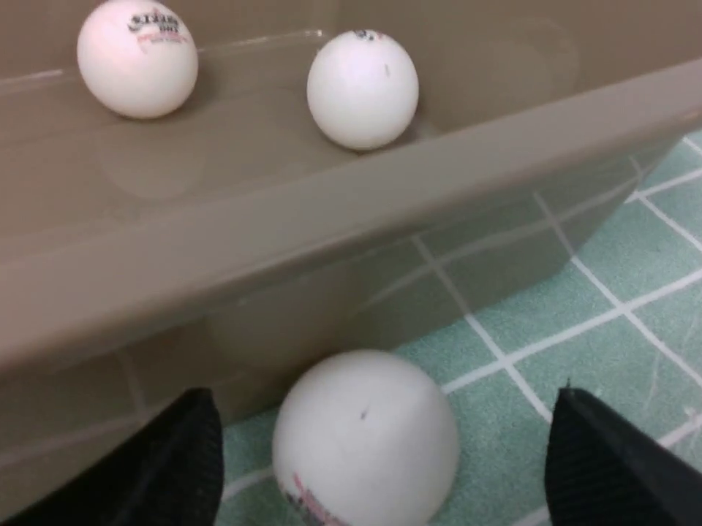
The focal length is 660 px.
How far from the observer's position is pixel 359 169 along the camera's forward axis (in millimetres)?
89

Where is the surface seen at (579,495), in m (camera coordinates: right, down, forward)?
(0.036, 0.036, 0.102)

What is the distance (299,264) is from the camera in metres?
0.078

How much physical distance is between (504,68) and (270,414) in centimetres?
13.7

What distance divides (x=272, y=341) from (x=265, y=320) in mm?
12

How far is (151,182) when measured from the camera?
0.704 feet

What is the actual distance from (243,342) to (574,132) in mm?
67

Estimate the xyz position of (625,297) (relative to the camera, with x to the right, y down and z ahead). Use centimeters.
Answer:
(8.8, 1.1, 20.9)

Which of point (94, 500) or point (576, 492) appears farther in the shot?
point (576, 492)

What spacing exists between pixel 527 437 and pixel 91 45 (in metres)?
0.177

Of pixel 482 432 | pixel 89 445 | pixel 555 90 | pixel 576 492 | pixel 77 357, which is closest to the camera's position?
pixel 77 357

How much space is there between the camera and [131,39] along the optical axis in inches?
8.44

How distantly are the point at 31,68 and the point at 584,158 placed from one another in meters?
0.216

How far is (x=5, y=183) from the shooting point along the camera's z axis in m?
0.206

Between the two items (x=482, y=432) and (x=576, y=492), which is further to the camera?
(x=482, y=432)

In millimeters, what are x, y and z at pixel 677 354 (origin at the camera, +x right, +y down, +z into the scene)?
(98, 27, 195)

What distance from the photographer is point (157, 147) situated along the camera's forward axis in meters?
0.227

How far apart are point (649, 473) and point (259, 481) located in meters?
0.093

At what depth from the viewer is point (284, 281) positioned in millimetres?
79

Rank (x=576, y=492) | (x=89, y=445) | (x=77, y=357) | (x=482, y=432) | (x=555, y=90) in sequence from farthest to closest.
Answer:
(x=555, y=90) > (x=482, y=432) > (x=89, y=445) > (x=576, y=492) > (x=77, y=357)

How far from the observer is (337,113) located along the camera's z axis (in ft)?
0.717

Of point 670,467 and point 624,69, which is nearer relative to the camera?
point 670,467

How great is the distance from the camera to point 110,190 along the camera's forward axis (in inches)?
8.25
